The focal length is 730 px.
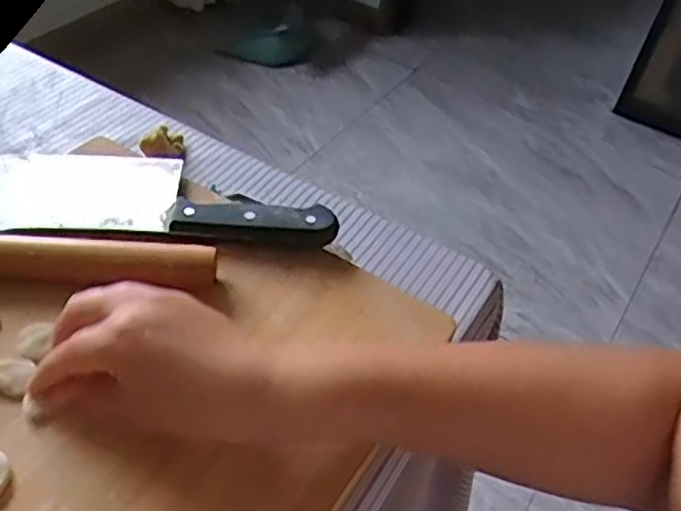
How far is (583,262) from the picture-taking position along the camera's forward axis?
174.6 centimetres

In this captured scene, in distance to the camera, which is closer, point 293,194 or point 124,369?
point 124,369

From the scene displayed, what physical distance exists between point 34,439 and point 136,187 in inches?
7.82

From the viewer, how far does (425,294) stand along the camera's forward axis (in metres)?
0.551

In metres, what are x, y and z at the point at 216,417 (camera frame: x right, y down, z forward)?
(-0.059, 0.077, 0.344)

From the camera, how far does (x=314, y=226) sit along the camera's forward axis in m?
0.482

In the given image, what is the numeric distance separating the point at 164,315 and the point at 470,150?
1.791 metres

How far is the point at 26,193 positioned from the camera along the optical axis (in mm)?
495

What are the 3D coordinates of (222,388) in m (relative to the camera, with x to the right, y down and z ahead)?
(-0.056, 0.063, 0.340)

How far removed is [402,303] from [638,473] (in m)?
0.169

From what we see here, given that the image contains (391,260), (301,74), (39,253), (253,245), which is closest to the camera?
(39,253)

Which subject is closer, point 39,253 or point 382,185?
point 39,253

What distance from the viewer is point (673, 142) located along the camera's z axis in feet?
7.276

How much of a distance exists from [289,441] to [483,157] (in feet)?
5.887

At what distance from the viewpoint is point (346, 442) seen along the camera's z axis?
0.350m

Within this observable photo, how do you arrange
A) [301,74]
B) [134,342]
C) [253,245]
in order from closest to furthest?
[134,342] < [253,245] < [301,74]

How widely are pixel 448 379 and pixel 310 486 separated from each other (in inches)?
3.33

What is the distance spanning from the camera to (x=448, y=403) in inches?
13.65

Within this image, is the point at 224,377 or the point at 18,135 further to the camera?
the point at 18,135

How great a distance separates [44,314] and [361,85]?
1905mm

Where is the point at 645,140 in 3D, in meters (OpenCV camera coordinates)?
(0.909, -0.344, 2.217)

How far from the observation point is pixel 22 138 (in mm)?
577

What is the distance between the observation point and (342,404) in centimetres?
34.7
